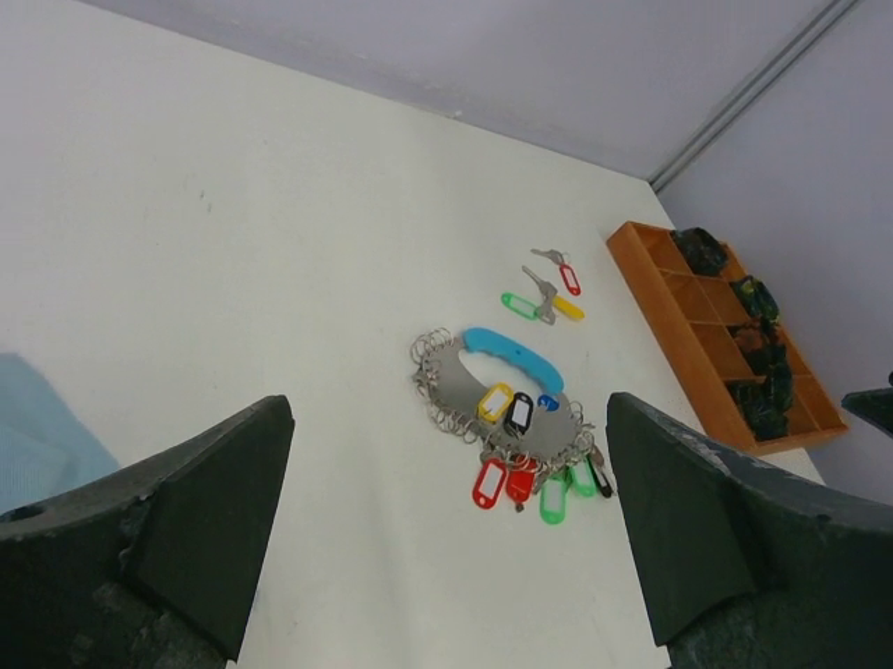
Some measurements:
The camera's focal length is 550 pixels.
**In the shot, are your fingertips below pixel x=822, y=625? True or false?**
False.

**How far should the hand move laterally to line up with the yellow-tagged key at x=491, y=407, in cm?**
Right by 3.7 cm.

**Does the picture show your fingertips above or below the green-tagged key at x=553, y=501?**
Above.

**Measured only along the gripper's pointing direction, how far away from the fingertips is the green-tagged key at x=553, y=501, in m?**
About 0.112 m.

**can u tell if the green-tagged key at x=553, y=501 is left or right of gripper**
Right.

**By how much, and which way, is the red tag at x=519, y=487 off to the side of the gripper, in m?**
Right by 0.059 m.

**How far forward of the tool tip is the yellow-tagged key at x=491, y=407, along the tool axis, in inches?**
About 7.2 in.

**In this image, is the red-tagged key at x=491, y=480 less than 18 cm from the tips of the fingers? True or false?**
False.

